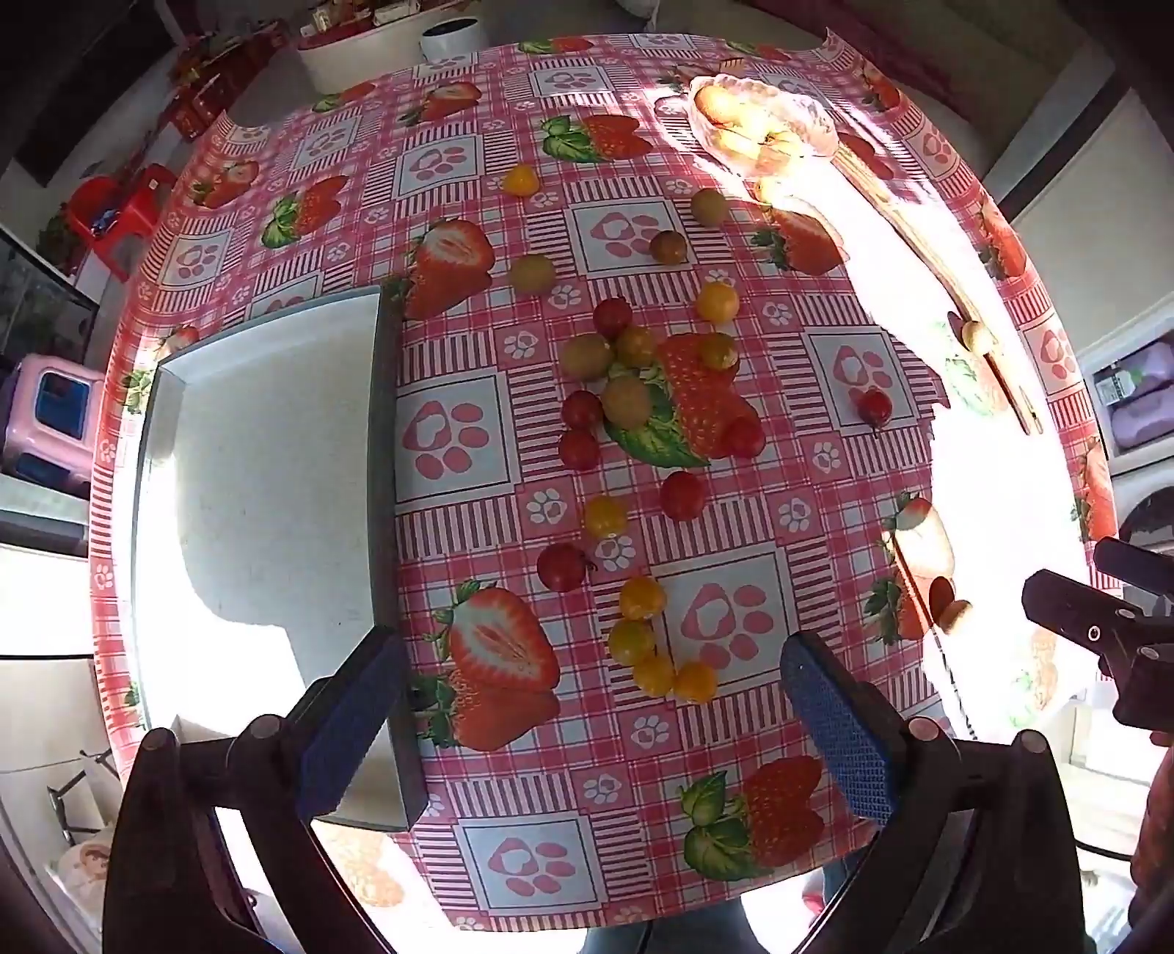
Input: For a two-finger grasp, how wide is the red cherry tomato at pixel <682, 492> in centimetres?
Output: 2.2 cm
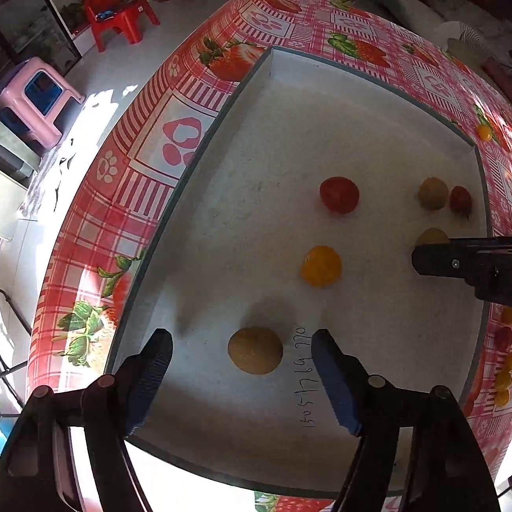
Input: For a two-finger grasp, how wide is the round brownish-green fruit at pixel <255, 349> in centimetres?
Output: 2.7 cm
